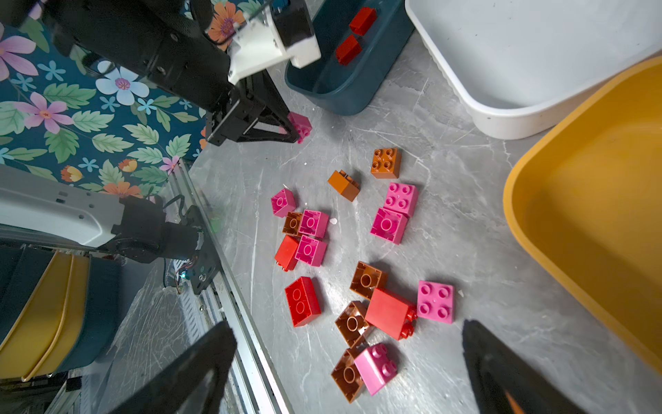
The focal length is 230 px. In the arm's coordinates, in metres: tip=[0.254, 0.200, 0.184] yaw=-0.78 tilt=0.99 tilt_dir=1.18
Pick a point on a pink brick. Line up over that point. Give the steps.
Pink brick: at (435, 294)
Spot straight below the gripper: (432, 324)
Error right in the image ~ 0.011 m
Error up in the image ~ 0.025 m
Image right, in the arm's axes = (cos(yaw), sin(yaw)) = (cos(-0.78), sin(-0.78)) = (0.711, -0.703)
Image up, in the arm's axes = (-sin(yaw), cos(yaw)) = (0.703, 0.711)
Move = error right * image right + error up * image up = 0.011 * (0.711, -0.703) + 0.025 * (0.703, 0.711) = (0.025, 0.010) m
Goal = tip + move = (0.254, 0.200) + (0.025, 0.010) = (0.279, 0.210) m
Distance to move = sqrt(0.025**2 + 0.010**2) = 0.027 m
Lined up already (within 0.02 m)? 0.027 >= 0.02, so no
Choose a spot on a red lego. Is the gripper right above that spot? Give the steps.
Red lego: at (300, 292)
Spot straight below the gripper: (432, 324)
Error right in the image ~ -0.154 m
Error up in the image ~ 0.031 m
Image right, in the arm's axes = (cos(yaw), sin(yaw)) = (cos(-0.78), sin(-0.78)) = (0.711, -0.703)
Image up, in the arm's axes = (-sin(yaw), cos(yaw)) = (0.703, 0.711)
Move = error right * image right + error up * image up = -0.154 * (0.711, -0.703) + 0.031 * (0.703, 0.711) = (-0.088, 0.130) m
Goal = tip + move = (0.254, 0.200) + (-0.088, 0.130) = (0.166, 0.330) m
Distance to move = sqrt((-0.088)**2 + 0.130**2) = 0.157 m
Lined up (within 0.02 m)? 0.157 >= 0.02, so no
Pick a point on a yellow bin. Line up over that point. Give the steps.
Yellow bin: at (582, 193)
Spot straight below the gripper: (432, 324)
Error right in the image ~ 0.140 m
Error up in the image ~ 0.098 m
Image right, in the arm's axes = (cos(yaw), sin(yaw)) = (cos(-0.78), sin(-0.78)) = (0.711, -0.703)
Image up, in the arm's axes = (-sin(yaw), cos(yaw)) = (0.703, 0.711)
Move = error right * image right + error up * image up = 0.140 * (0.711, -0.703) + 0.098 * (0.703, 0.711) = (0.168, -0.029) m
Goal = tip + move = (0.254, 0.200) + (0.168, -0.029) = (0.422, 0.171) m
Distance to move = sqrt(0.168**2 + (-0.029)**2) = 0.170 m
Lined up already (within 0.02 m)? 0.170 >= 0.02, so no
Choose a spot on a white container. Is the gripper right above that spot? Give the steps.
White container: at (522, 56)
Spot straight below the gripper: (432, 324)
Error right in the image ~ 0.139 m
Error up in the image ~ 0.257 m
Image right, in the arm's axes = (cos(yaw), sin(yaw)) = (cos(-0.78), sin(-0.78)) = (0.711, -0.703)
Image up, in the arm's axes = (-sin(yaw), cos(yaw)) = (0.703, 0.711)
Move = error right * image right + error up * image up = 0.139 * (0.711, -0.703) + 0.257 * (0.703, 0.711) = (0.279, 0.085) m
Goal = tip + move = (0.254, 0.200) + (0.279, 0.085) = (0.533, 0.285) m
Distance to move = sqrt(0.279**2 + 0.085**2) = 0.292 m
Lined up (within 0.02 m)? 0.292 >= 0.02, so no
